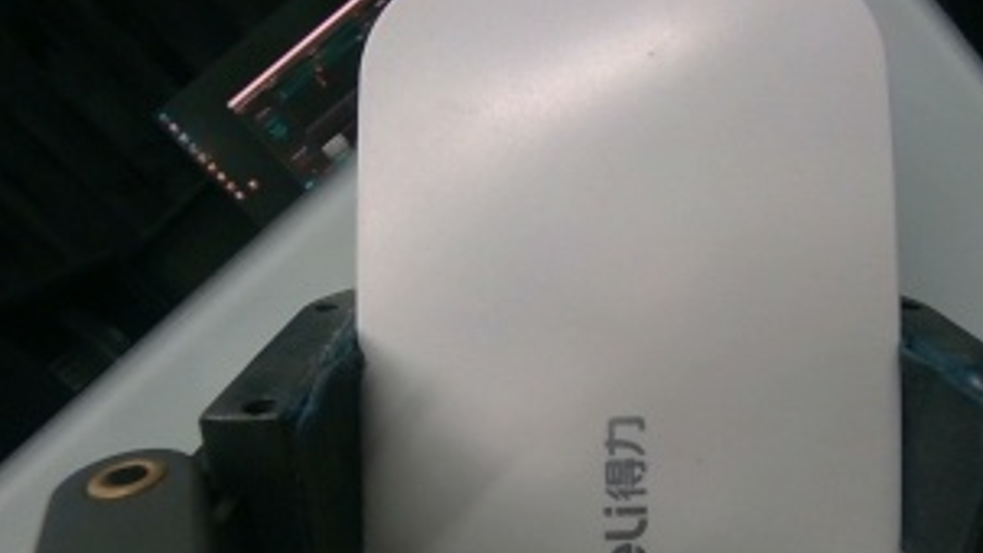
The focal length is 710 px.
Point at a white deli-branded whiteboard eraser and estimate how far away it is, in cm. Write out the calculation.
Location: (626, 291)
Edge pixels: (369, 380), (896, 380)
Size in pixels = 896 − 369 = 527 px
Actual size ≈ 7.0 cm
Distance = focal length × actual size ÷ size in pixels = 710 × 7.0 ÷ 527 = 9.4 cm
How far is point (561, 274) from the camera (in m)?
0.09
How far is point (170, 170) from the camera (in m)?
1.44
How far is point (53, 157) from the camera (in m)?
1.37
